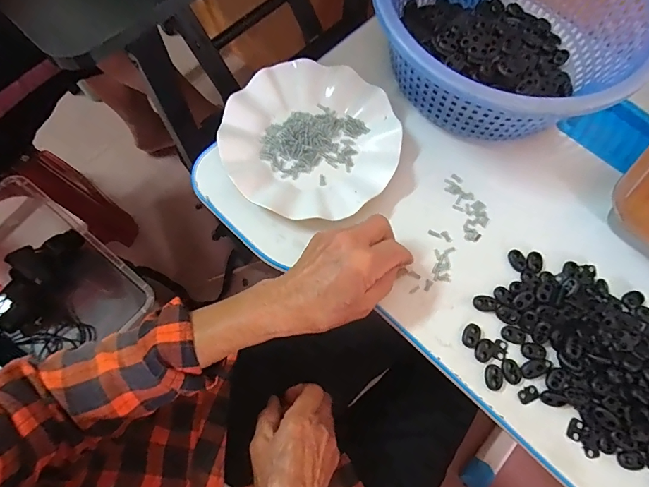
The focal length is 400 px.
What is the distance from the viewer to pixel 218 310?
0.337m

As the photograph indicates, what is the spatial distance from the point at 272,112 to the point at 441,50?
0.607 ft

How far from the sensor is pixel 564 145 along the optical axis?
444 millimetres

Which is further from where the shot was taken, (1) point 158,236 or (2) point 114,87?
(1) point 158,236

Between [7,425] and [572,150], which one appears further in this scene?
[572,150]

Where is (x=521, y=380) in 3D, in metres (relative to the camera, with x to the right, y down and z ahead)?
(0.175, 0.122, 0.356)

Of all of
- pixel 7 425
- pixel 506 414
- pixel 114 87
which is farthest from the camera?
pixel 114 87

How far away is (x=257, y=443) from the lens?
1.253 feet

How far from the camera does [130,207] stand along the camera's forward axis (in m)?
1.120

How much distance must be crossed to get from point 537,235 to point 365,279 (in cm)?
21.1

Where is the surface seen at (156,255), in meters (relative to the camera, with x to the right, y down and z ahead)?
(-0.447, 0.031, 1.066)

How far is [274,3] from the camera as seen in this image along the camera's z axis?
57.9cm

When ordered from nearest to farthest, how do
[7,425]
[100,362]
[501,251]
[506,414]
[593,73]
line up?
[7,425] < [100,362] < [506,414] < [501,251] < [593,73]

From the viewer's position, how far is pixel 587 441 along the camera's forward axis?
34.2cm

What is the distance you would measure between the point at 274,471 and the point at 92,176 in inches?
40.47

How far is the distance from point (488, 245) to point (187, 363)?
30.0cm

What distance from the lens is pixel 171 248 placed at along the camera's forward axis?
3.553ft

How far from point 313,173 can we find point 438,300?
0.585 feet

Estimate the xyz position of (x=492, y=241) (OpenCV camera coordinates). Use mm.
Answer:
(169, -2, 401)

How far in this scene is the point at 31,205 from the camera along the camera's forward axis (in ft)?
3.648

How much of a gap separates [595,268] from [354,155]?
0.867 ft

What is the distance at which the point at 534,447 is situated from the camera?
0.344 meters
